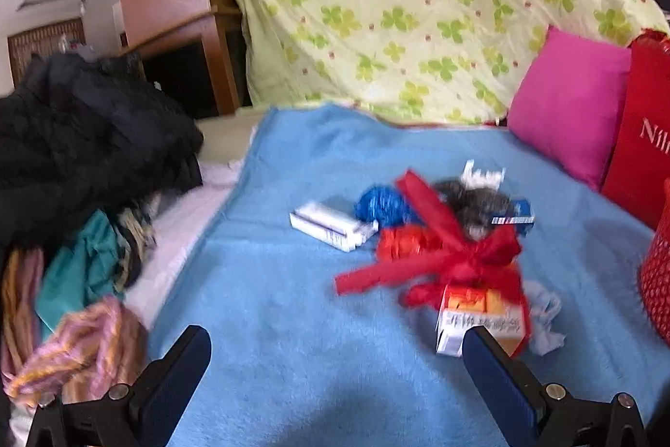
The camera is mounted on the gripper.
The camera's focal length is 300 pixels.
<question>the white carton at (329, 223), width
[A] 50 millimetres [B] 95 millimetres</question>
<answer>[A]</answer>
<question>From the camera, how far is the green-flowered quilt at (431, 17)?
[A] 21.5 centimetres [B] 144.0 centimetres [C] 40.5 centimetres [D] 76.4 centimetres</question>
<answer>[D]</answer>
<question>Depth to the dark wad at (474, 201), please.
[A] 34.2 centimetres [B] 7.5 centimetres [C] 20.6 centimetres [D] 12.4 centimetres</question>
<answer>[A]</answer>
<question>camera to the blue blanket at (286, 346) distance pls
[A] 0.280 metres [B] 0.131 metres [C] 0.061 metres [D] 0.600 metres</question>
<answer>[A]</answer>
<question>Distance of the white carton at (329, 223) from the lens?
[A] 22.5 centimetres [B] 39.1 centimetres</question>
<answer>[B]</answer>
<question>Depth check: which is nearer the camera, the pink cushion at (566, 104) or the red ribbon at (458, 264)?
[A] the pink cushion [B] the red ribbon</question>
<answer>[B]</answer>
